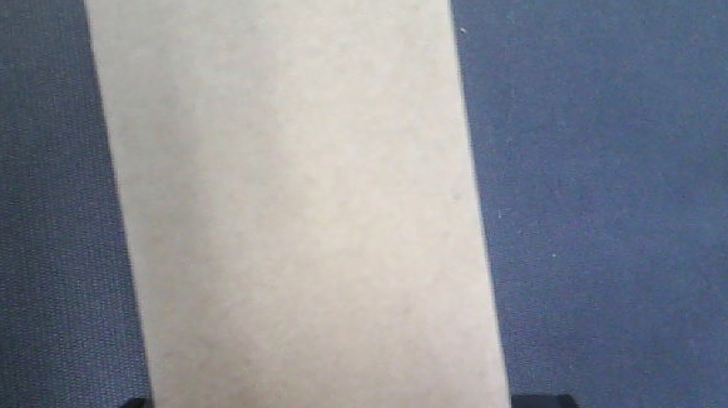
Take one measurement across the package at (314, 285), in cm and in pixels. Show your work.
True size ≈ 4.9 cm
Endpoints: (140, 312), (486, 259)
Apparent size = √((486 - 140)² + (312 - 259)²) = 350 px
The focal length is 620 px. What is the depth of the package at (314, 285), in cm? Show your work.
Distance = focal length × true size / apparent size = 620 × 4.9 / 350 = 8.7 cm
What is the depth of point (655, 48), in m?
0.42
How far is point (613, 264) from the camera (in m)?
0.39
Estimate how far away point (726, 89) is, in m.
0.43
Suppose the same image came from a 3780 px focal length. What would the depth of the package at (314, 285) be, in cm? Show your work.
Distance = focal length × true size / apparent size = 3780 × 4.9 / 350 = 52.9 cm
